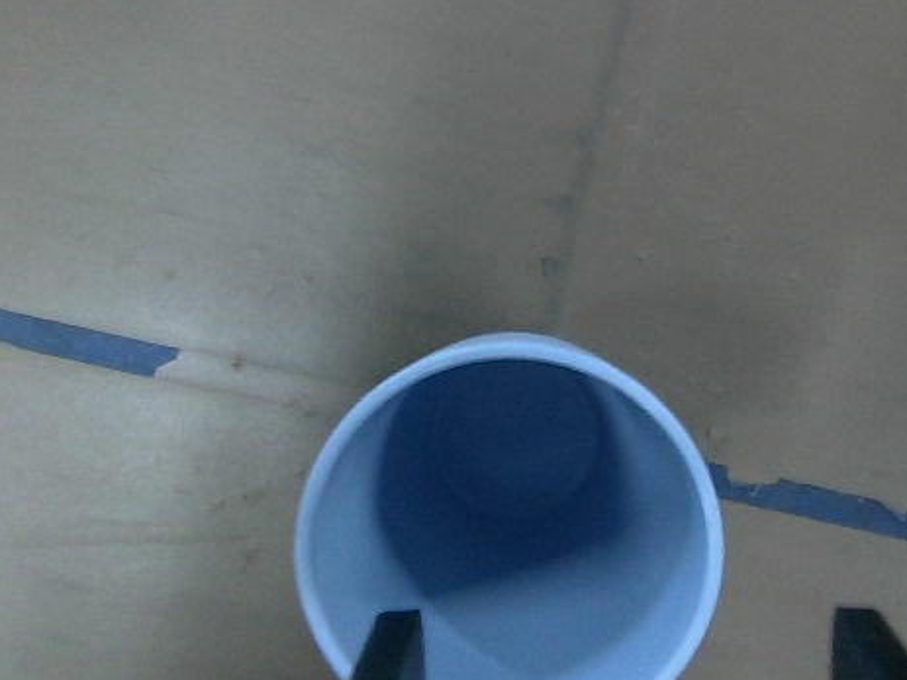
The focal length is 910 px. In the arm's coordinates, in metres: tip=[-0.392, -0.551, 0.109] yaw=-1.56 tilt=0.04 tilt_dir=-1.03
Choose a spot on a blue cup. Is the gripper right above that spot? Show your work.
Blue cup: pixel (510, 492)
Going straight down, the gripper lands at: (599, 486)
Offset right in the image ≈ -0.026 m
Offset up in the image ≈ -0.006 m
Image right, in the arm's axes = (cos(yaw), sin(yaw)) = (cos(-1.56), sin(-1.56)) = (0.011, -1.000)
Image up, in the arm's axes = (-sin(yaw), cos(yaw)) = (1.000, 0.011)
Move = offset right × image right + offset up × image up = -0.026 × (0.011, -1.000) + (-0.006) × (1.000, 0.011) = (-0.006, 0.026) m
Goal = tip + move = (-0.392, -0.551) + (-0.006, 0.026) = (-0.398, -0.525) m
Length of the move = √((-0.006)² + 0.026²) = 0.027 m
Lined up (within 0.02 m)? 0.027 ≥ 0.02, so no
